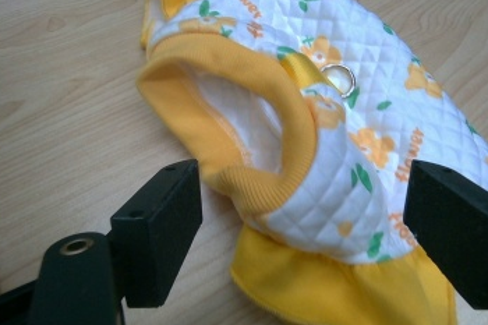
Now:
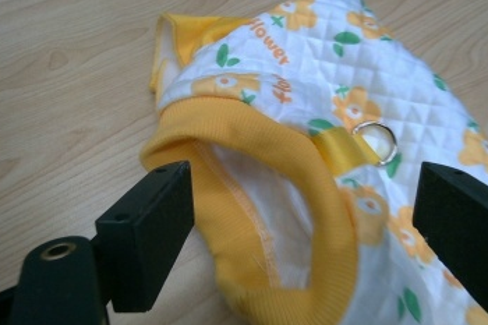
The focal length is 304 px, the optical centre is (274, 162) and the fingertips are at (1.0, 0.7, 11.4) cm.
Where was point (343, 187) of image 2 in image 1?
[307, 96]
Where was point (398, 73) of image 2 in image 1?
[353, 21]
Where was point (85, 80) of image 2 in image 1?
[82, 39]
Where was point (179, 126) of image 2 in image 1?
[169, 51]
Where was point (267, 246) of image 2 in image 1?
[246, 159]
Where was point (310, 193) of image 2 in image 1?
[278, 100]
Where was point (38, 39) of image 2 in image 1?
[36, 7]
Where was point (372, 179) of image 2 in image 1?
[331, 93]
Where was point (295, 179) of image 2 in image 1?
[267, 94]
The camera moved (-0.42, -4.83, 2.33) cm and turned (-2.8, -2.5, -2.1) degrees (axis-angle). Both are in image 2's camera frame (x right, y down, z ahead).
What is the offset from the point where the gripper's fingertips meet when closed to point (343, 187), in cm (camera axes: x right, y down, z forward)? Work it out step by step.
Match in image 1: (307, 96)
Lens distortion: small
Without the rotation = (307, 96) rotated by (2.8, 2.5, 2.1) degrees = (324, 81)
Parallax in y = 81 - 187 = -106 px
Pixels from centre = 81 - 162 = -81 px
Depth = (focal length * move down - pixels from centre * move ahead) / parallax = (304 * (-4.83) - (-81) * 2.33) / (-106) = (-1468.32 - (-188.73)) / (-106) = -1279.59 / (-106) = 12.1 cm
Right of the camera = (x - centre x) * depth / focal length = (343 - 274) * 12.1 / 304 = 2.7 cm
Down from the camera = (y - centre y) * depth / focal length = (187 - 162) * 12.1 / 304 = 1.0 cm
From the fingertips = (right, down, depth) - fingertips = (2.7, 1.0, 12.1) - (1.0, 0.7, 11.4) = (1.7, 0.3, 0.7) cm
Would the fingertips close on that exact spot? maybe
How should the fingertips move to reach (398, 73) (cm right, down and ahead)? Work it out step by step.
Match in image 1: (353, 21)
Lens distortion: small
Without the rotation = (353, 21) rotated by (2.8, 2.5, 2.1) degrees = (375, 4)
Parallax in y = 4 - 73 = -69 px
Pixels from centre = 4 - 162 = -158 px
Depth = (focal length * move down - pixels from centre * move ahead) / parallax = (304 * (-4.83) - (-158) * 2.33) / (-69) = (-1468.32 - (-368.14)) / (-69) = -1100.18 / (-69) = 15.9 cm
Right of the camera = (x - centre x) * depth / focal length = (398 - 274) * 15.9 / 304 = 6.5 cm
Down from the camera = (y - centre y) * depth / focal length = (73 - 162) * 15.9 / 304 = -4.7 cm
From the fingertips = (right, down, depth) - fingertips = (6.5, -4.7, 15.9) - (1.0, 0.7, 11.4) = (5.5, -5.4, 4.5) cm
Would the fingertips close on that exact spot? no
